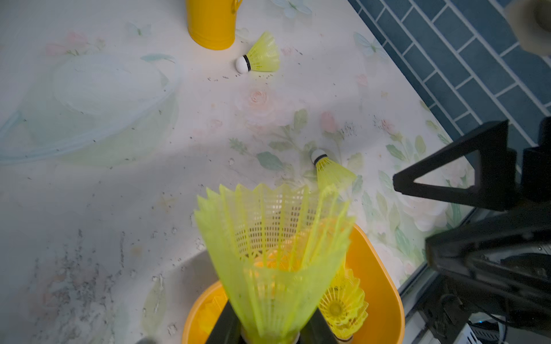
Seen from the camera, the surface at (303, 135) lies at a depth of 0.368 m.
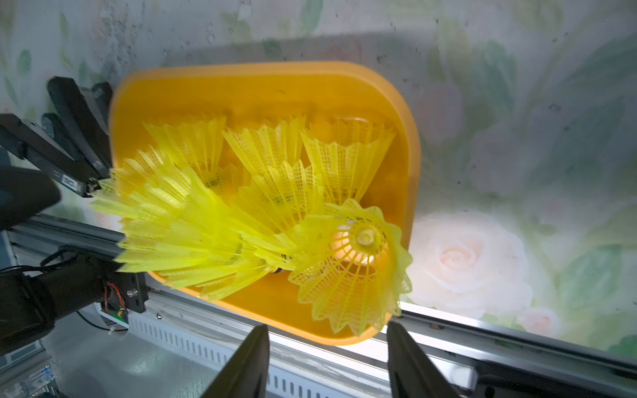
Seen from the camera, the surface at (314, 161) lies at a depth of 0.146 m.
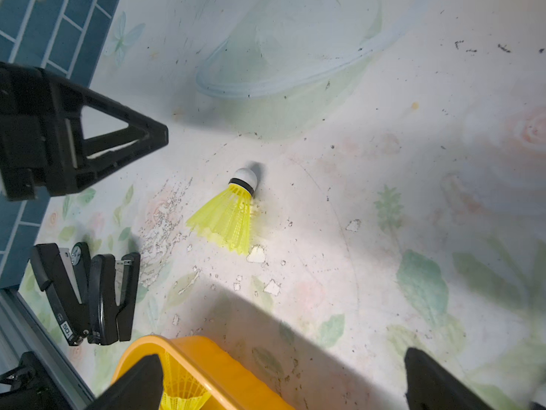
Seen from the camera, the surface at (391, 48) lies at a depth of 0.236 m.
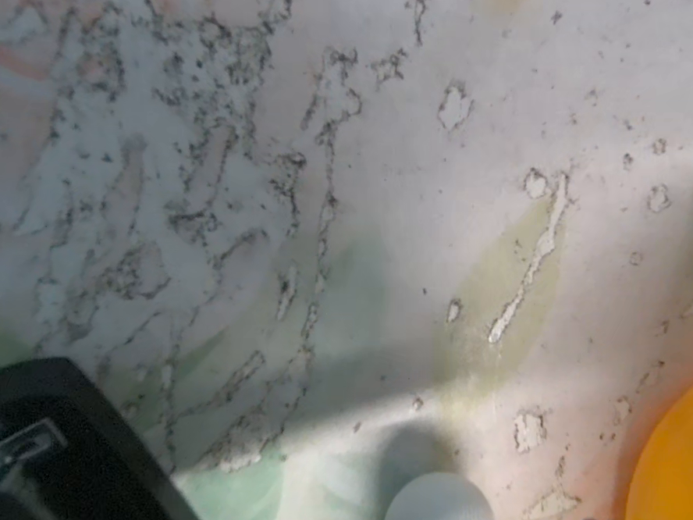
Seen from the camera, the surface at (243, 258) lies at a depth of 0.111 m.
